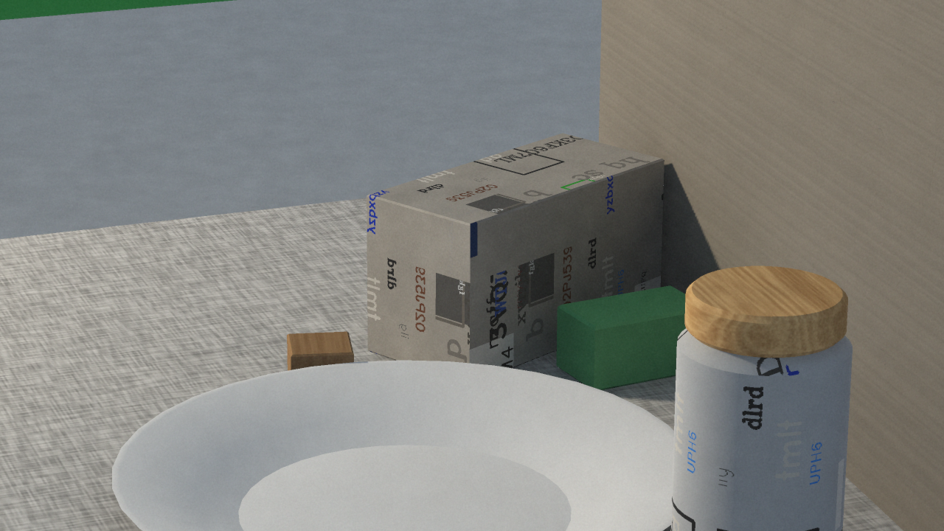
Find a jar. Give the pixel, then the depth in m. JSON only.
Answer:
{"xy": [762, 403], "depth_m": 0.933}

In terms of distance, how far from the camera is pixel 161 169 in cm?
458.9

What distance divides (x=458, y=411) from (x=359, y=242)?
260mm

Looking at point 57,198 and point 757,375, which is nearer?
point 757,375

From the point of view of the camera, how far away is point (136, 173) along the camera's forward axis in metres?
4.568

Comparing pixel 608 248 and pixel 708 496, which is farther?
pixel 608 248

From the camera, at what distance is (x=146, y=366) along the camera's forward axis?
1.217m

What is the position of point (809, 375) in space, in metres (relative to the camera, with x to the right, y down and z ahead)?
(0.115, 0.037, 0.932)

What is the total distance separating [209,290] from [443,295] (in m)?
0.165

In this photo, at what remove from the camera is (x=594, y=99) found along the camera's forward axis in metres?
5.021

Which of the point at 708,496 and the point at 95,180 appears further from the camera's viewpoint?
the point at 95,180

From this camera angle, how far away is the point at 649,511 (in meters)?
1.031

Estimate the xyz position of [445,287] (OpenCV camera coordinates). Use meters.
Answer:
(-0.012, 0.010, 1.192)

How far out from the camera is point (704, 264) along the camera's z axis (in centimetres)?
123.7

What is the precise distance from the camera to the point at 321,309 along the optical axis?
4.227 feet

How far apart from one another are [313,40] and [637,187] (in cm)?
419.6

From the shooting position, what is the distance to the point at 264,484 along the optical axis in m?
1.084

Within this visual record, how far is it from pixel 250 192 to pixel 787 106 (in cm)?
337.9
